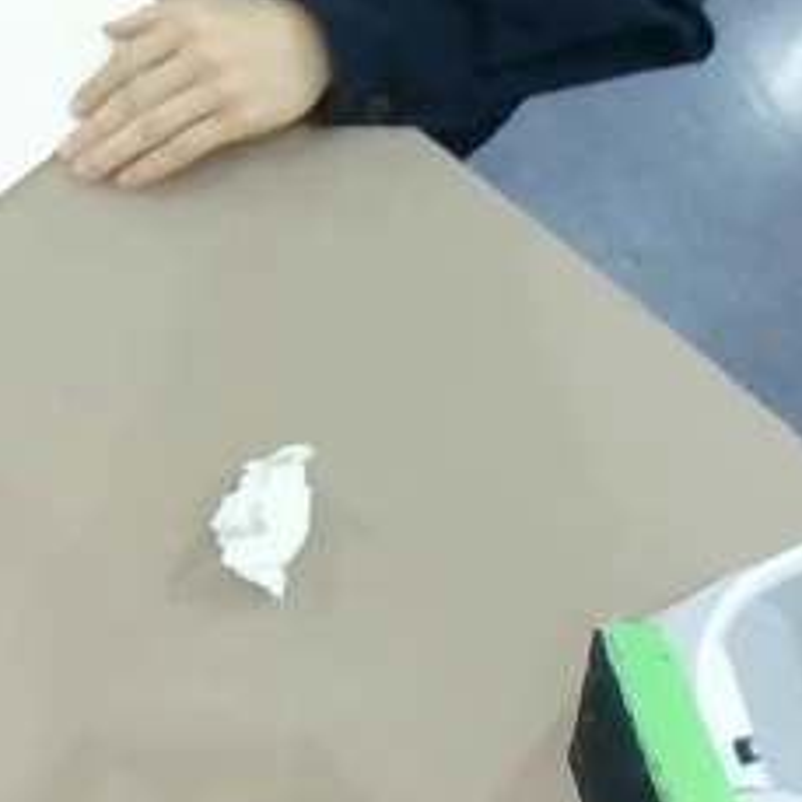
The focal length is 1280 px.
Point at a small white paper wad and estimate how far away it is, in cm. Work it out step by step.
Position in the image: (257, 523)
Edges: (240, 575), (292, 445)
Span in pixels = √((292 − 240)² + (575 − 445)²) = 140 px
True span ≈ 6.5 cm
Distance from the camera = focal length × true span / span in pixels = 1280 × 6.5 / 140 = 59.4 cm
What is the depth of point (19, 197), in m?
0.64
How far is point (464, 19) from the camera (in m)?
0.66
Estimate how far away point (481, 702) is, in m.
0.58
